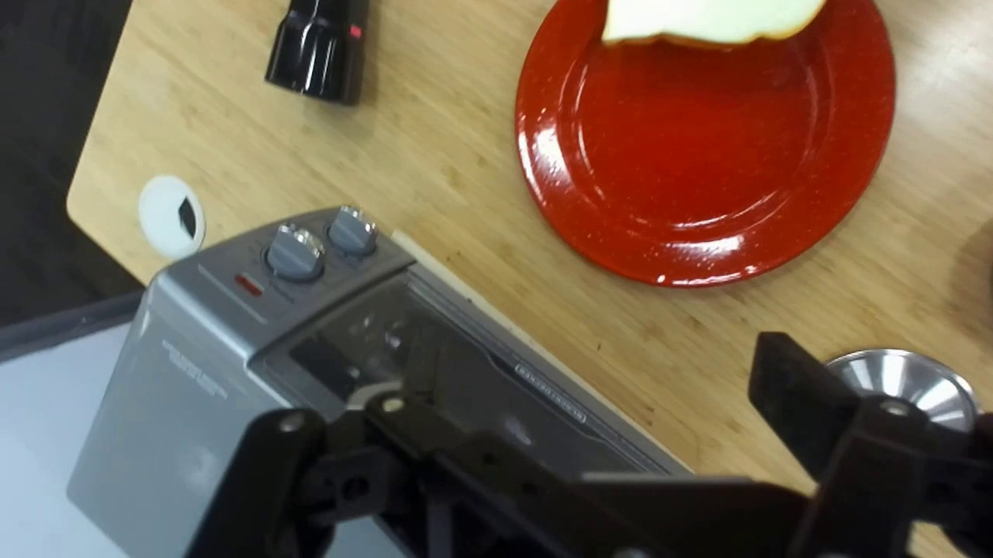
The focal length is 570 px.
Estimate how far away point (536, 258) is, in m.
0.49
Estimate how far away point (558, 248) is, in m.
0.49
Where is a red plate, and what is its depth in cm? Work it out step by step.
Location: (701, 152)
Opposite edges: (518, 143), (885, 143)
Apparent span = 885 - 518 = 367 px
Actual span ≈ 25.3 cm
Distance = focal length · actual span / apparent span = 570 · 25.3 / 367 = 39.3 cm
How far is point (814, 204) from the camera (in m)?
0.40
